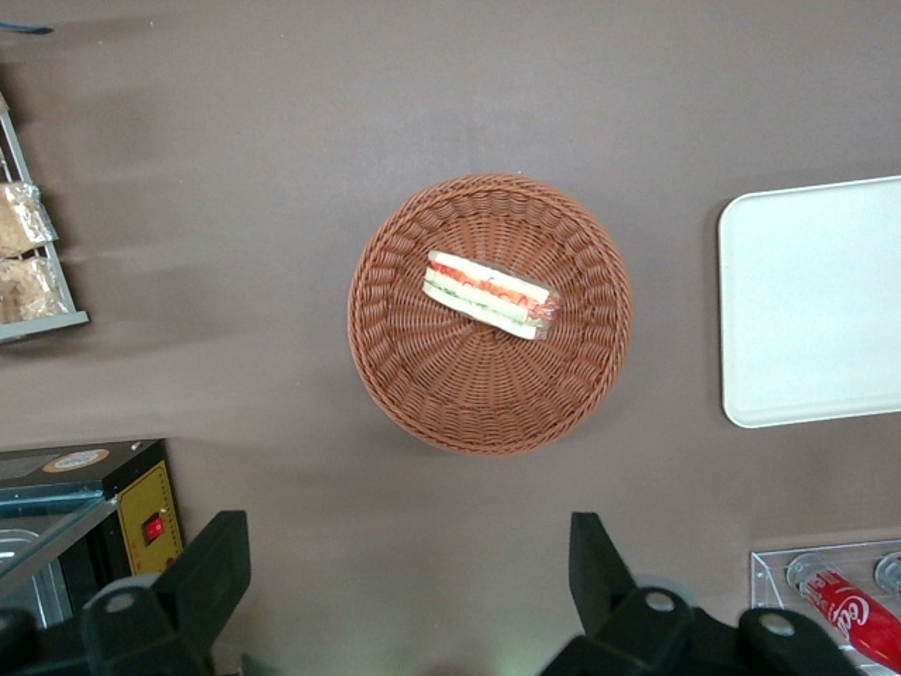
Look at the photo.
| required jaw opening for the sandwich | 2.1 inches. |
| distance camera to the cream tray | 24.0 inches. |
| shallower of the sandwich and the round reddish-brown wicker basket | The sandwich. |
| the round reddish-brown wicker basket width across | 11.4 inches. |
